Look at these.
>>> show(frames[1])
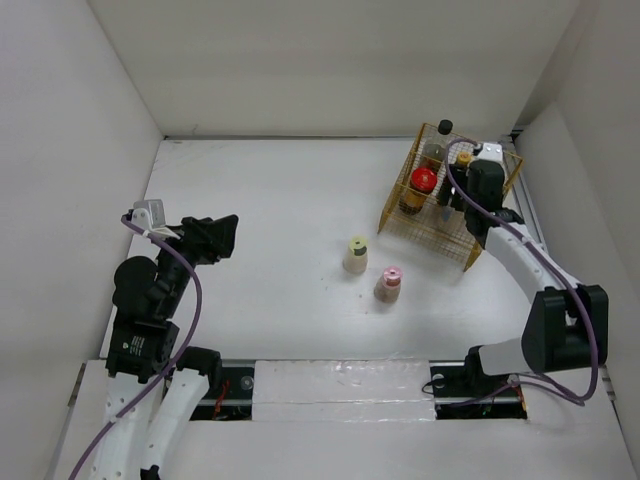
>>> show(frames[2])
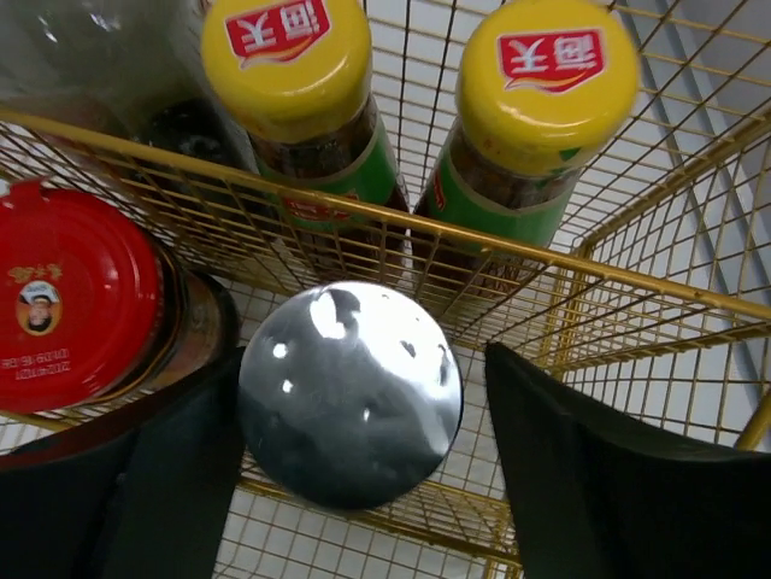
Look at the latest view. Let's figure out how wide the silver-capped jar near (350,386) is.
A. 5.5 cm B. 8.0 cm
A.
